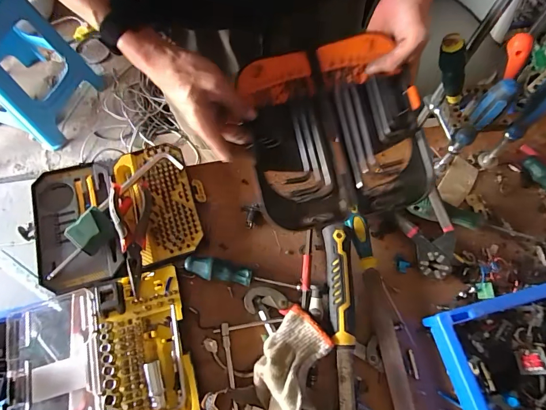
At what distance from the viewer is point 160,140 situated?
1.374 meters

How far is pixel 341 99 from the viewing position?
0.418 m

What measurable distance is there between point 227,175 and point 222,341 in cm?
24.2

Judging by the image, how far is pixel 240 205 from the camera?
52.9 cm

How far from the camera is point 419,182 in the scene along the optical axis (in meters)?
0.407

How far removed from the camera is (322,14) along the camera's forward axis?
49.5cm

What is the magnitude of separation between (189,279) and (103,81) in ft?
4.509

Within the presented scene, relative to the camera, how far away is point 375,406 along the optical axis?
0.422 metres

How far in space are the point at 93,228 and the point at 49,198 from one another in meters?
0.111

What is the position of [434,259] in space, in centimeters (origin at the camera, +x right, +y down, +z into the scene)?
(22.7, 7.6, 48.2)

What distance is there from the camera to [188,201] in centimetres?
50.6

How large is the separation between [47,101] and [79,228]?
3.600 ft

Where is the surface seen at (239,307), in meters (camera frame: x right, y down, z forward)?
(-0.045, 0.138, 0.463)

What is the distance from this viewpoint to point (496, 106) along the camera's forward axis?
402 millimetres

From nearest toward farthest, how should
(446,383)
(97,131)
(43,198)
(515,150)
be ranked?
1. (446,383)
2. (43,198)
3. (515,150)
4. (97,131)

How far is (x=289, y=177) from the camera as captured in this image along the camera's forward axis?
0.408 metres

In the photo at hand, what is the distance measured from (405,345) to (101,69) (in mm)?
1636

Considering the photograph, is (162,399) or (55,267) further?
(55,267)

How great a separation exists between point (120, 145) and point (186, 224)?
1014 millimetres

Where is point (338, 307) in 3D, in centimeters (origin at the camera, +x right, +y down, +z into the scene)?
(8.3, 12.9, 43.4)

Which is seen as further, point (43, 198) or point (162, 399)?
point (43, 198)

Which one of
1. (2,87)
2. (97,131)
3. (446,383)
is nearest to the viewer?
(446,383)

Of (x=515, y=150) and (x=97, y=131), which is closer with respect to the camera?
(x=515, y=150)
